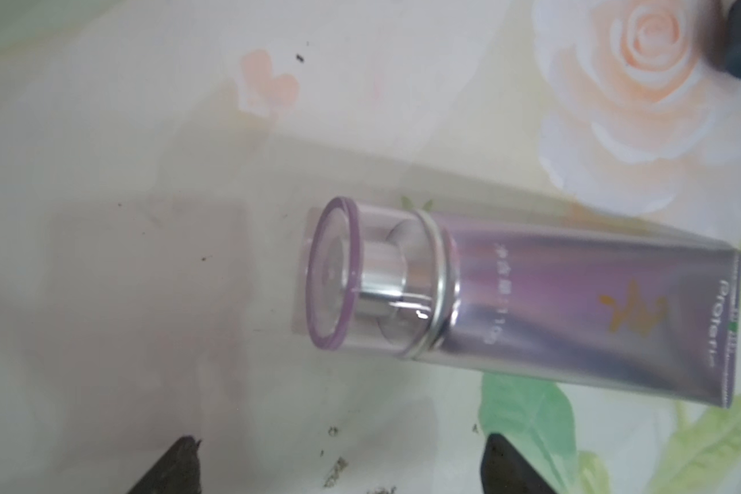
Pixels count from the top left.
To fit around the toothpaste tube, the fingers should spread 1.4 inches.
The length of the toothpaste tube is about 5.0 inches.
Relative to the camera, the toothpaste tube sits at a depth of 3.8 inches.
